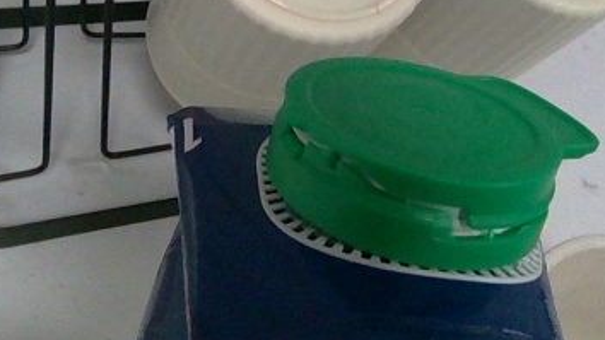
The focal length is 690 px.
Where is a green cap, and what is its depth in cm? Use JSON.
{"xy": [422, 166], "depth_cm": 6.6}
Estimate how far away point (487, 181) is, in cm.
6.5
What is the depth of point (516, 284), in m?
0.066
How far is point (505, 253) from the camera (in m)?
0.066
